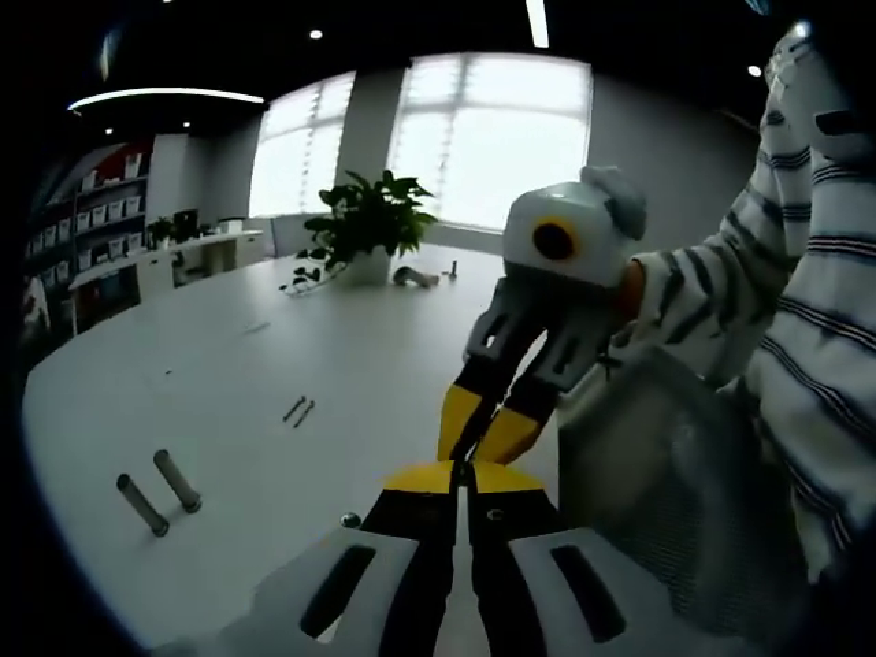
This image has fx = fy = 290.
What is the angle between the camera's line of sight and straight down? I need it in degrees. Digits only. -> 67
